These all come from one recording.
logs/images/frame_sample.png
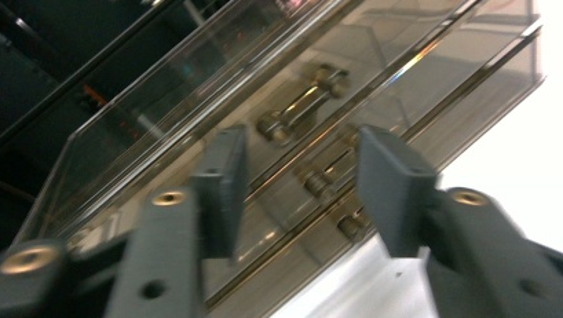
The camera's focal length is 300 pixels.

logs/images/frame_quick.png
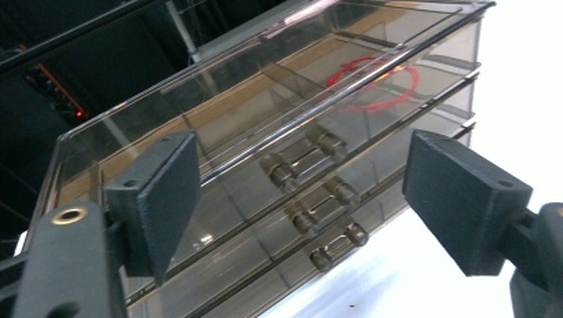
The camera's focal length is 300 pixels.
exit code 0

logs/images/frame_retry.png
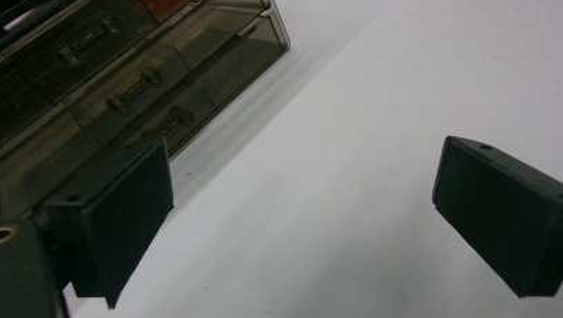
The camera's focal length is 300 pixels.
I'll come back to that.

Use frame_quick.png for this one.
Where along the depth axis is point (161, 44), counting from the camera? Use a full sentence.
As far as I can tell, point (161, 44) is 62.5 in from the camera.
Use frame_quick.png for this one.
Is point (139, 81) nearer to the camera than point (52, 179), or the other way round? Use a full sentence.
Between point (52, 179) and point (139, 81), the one closer to the camera is point (52, 179).
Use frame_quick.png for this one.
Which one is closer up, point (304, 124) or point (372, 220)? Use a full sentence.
Of point (304, 124) and point (372, 220), the camera is closer to point (304, 124).
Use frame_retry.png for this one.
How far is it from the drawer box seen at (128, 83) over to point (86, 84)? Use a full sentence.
The distance of the drawer box seen at (128, 83) from point (86, 84) is about 0.8 in.
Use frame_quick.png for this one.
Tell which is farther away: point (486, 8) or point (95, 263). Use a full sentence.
In terms of distance to the camera, between point (486, 8) and point (95, 263) the larger belongs to point (486, 8).
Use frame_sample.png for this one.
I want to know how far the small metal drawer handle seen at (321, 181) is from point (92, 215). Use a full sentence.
The small metal drawer handle seen at (321, 181) and point (92, 215) sit about 3.1 in from each other.
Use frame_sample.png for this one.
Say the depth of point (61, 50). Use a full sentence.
As far as I can tell, point (61, 50) is 52.3 in from the camera.
